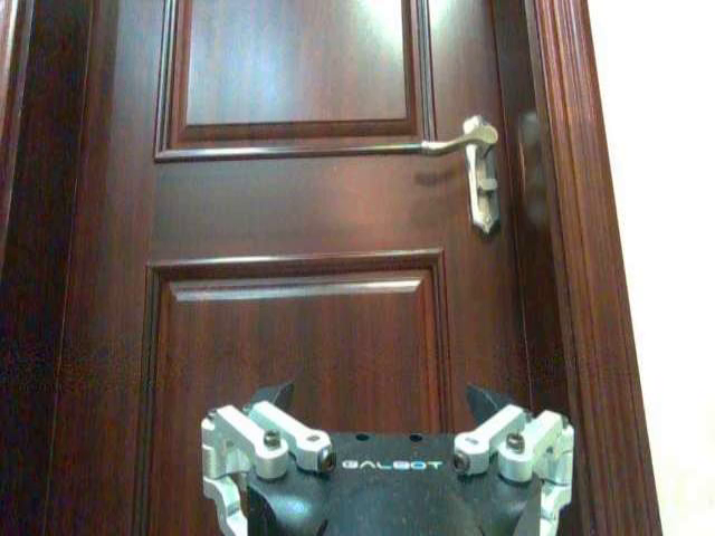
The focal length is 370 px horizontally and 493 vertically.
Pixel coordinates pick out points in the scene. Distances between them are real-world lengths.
d(point column 139, row 134, point column 219, row 48) = 0.170 metres.
d(point column 13, row 457, point column 383, row 363) = 0.479 metres.
d(point column 56, row 250, point column 149, row 439) = 0.243 metres.
point column 56, row 250 depth from viewpoint = 0.519 metres.
